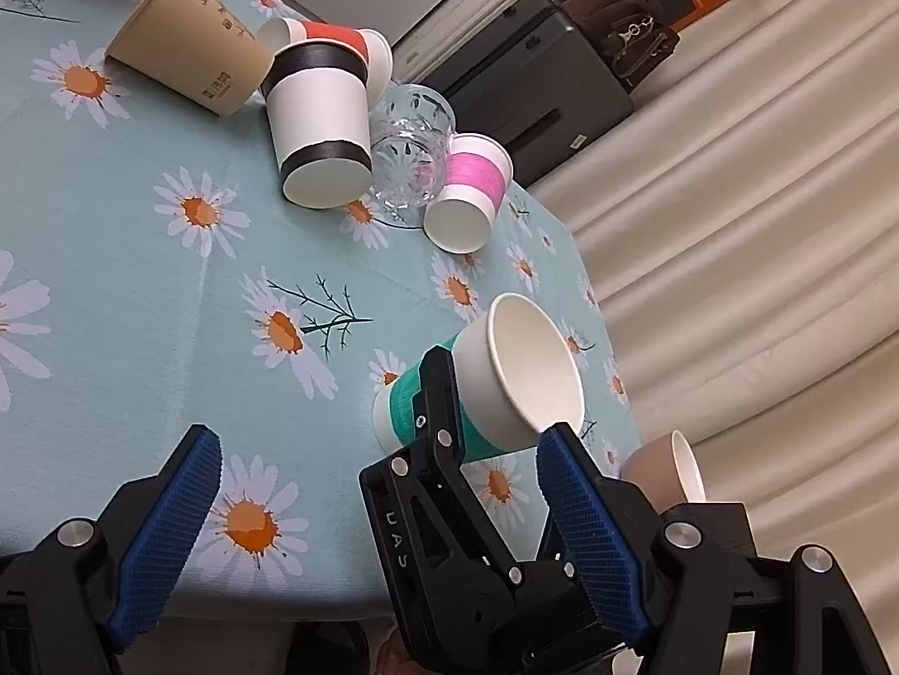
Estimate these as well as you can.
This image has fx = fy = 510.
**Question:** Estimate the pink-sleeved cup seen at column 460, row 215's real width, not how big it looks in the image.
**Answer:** A grasp on the pink-sleeved cup seen at column 460, row 215 requires a jaw opening of about 4.7 centimetres.

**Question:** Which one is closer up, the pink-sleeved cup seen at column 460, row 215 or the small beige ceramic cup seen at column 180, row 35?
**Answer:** Between the pink-sleeved cup seen at column 460, row 215 and the small beige ceramic cup seen at column 180, row 35, the lens is nearest to the small beige ceramic cup.

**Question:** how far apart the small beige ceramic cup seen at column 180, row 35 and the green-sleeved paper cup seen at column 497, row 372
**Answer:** Measured point to point, the small beige ceramic cup seen at column 180, row 35 and the green-sleeved paper cup seen at column 497, row 372 are 23.3 centimetres apart.

